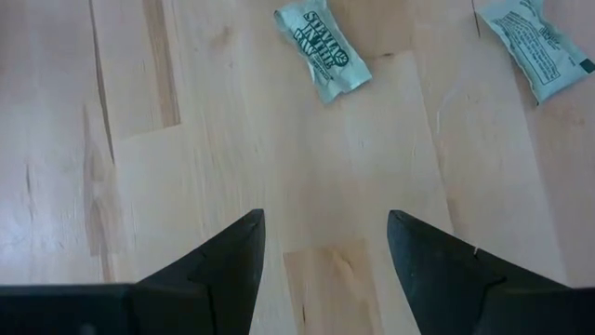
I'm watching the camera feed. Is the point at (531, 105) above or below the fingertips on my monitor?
above
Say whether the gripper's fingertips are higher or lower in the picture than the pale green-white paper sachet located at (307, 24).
lower
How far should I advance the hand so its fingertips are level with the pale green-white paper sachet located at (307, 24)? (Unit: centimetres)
7.3
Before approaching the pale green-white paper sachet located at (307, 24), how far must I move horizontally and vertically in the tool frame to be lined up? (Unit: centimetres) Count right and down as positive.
[-0.7, -7.3]
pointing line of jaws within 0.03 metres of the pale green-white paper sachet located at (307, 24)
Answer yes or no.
no
